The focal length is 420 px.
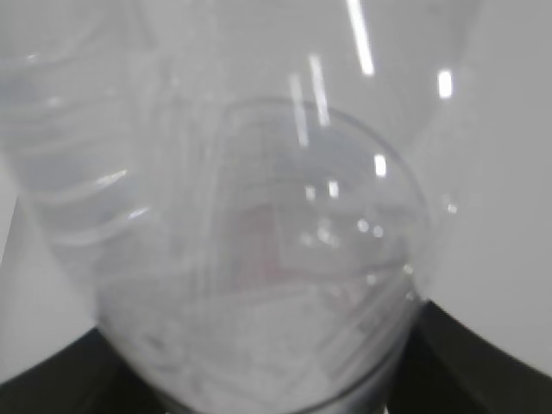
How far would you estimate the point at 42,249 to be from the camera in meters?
0.432

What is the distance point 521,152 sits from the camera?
322 millimetres

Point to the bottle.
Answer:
(259,285)

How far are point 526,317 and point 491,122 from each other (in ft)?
0.474

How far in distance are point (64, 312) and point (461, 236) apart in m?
0.357

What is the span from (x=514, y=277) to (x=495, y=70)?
16.0cm

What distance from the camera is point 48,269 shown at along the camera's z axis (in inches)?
16.62

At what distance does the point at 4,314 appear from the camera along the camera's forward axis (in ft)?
1.324

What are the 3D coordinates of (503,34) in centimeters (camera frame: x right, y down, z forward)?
(18.1, -12.7, 34.3)

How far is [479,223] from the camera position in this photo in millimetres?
314

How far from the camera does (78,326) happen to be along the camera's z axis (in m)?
0.396

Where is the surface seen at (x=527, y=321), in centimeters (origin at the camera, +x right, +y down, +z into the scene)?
(17.1, 8.9, 29.2)

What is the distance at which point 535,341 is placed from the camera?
28.9cm

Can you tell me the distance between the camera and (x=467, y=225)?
315 millimetres

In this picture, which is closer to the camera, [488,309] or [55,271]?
[488,309]
